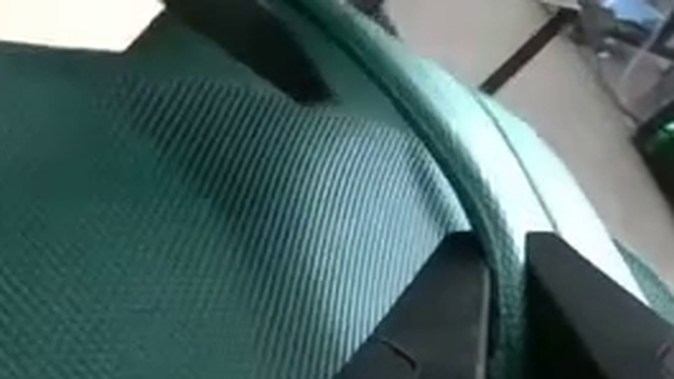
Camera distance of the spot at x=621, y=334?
Approx. 8 centimeters
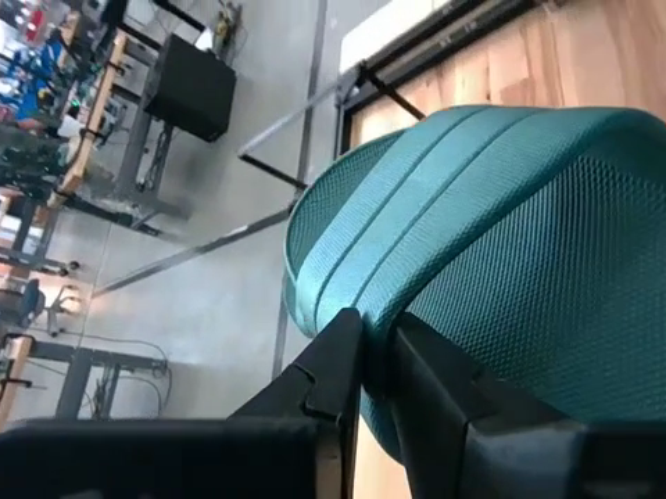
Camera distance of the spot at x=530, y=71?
Approx. 48 centimeters
